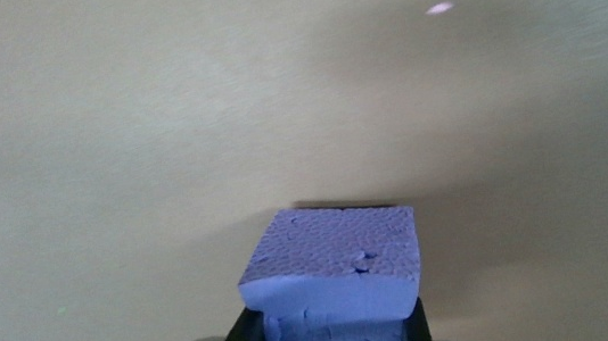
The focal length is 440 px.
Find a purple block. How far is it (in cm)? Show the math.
Pixel: (343, 264)
Edge pixels: (247, 267), (419, 263)
Apparent span = √((419 - 247)² + (267 - 263)²) = 172 px
Physical span ≈ 5.7 cm
Distance from the camera = focal length × physical span / apparent span = 440 × 5.7 / 172 = 14.6 cm
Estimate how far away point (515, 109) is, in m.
0.191
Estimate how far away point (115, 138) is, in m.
0.202
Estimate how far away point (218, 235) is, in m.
0.210
